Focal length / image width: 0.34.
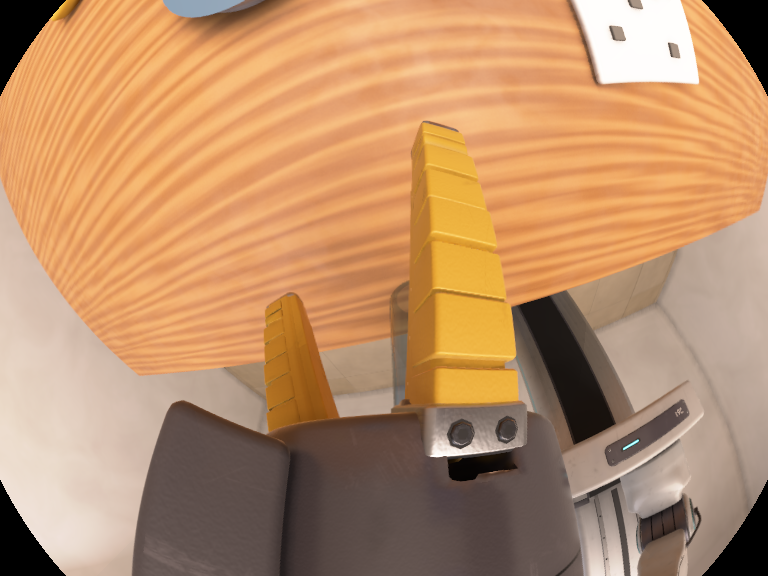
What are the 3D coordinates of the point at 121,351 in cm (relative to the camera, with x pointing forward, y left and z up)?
(39.1, 65.3, -15.8)

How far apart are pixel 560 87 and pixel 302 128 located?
0.215 meters

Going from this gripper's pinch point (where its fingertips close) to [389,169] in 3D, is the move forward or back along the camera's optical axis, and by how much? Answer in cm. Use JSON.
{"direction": "forward", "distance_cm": 4.9}

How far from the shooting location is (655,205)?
187 mm

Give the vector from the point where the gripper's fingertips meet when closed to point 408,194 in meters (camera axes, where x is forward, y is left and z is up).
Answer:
(0.064, -0.014, 0.068)

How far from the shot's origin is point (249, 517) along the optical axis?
2.3 centimetres

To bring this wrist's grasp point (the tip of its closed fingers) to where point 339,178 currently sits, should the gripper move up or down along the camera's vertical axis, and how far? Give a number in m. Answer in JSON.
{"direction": "up", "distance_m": 0.079}

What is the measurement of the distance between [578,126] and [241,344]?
1.583 feet

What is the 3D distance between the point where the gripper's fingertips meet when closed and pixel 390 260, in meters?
0.108

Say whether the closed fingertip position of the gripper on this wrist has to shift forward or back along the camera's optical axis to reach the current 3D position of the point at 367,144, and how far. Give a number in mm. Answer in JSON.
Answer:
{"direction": "forward", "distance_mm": 36}

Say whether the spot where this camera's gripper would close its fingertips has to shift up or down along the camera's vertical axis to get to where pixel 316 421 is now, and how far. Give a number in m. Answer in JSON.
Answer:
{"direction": "down", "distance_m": 0.034}

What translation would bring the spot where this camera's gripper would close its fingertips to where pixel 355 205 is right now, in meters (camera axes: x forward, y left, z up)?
(0.069, 0.030, 0.060)

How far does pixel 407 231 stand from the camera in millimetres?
227

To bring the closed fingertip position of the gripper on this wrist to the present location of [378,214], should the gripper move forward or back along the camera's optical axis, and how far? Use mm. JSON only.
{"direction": "forward", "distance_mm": 75}

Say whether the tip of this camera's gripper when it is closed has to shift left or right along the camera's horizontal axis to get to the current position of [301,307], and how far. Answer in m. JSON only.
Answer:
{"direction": "left", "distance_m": 0.053}

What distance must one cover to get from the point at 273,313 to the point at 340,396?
6.570 ft

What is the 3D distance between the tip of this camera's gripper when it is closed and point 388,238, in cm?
9.8

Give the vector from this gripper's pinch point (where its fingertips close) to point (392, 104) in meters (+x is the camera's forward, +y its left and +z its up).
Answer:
(0.015, 0.000, 0.125)

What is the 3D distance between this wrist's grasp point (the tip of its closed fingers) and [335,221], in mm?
105

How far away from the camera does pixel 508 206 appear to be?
20.9cm
